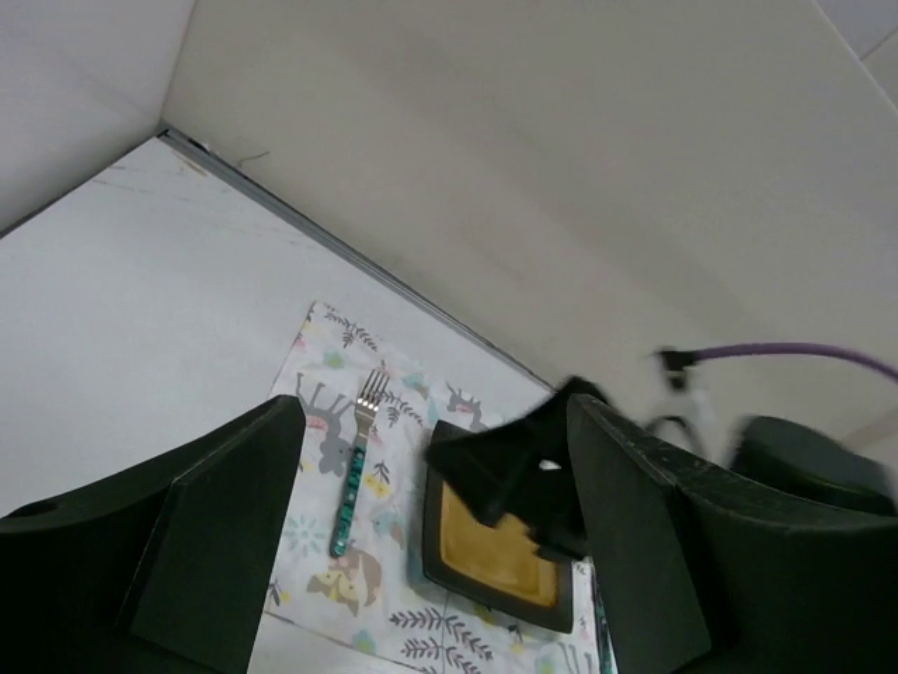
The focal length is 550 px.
Left/right offset of the fork at (354,471) with respect to the end effector in millimetres? Answer: left by 90
how far do the fingers have to go forward to get to the fork at (354,471)
Measure in millimetres. Leave out the unit. Answer: 159
